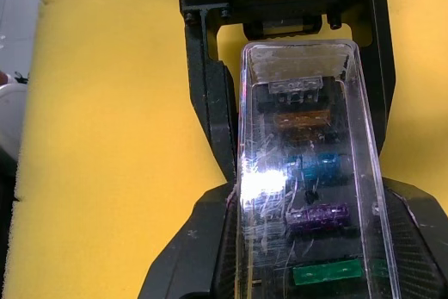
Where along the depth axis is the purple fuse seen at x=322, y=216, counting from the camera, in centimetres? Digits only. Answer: 8.9
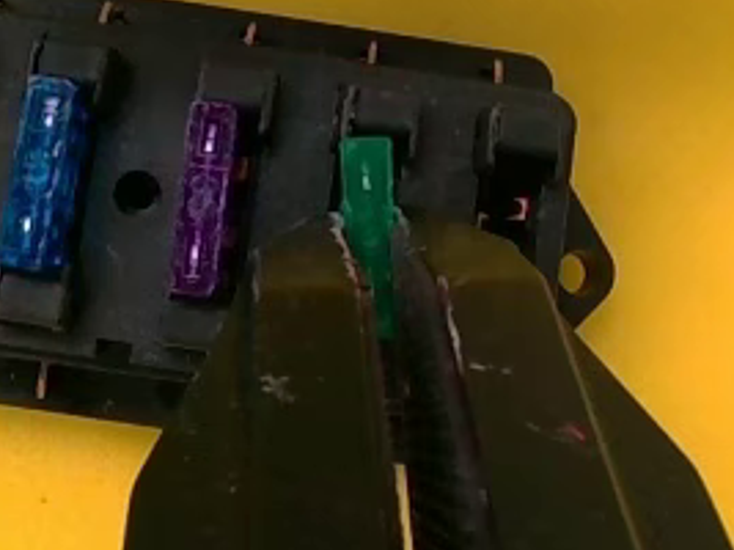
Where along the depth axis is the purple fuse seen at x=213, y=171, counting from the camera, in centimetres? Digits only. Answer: 11.7
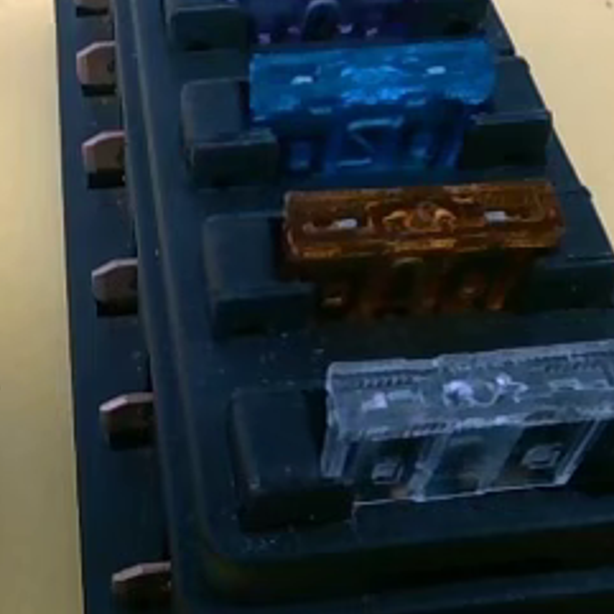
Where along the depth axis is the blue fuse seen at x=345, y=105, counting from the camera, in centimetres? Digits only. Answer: 8.5
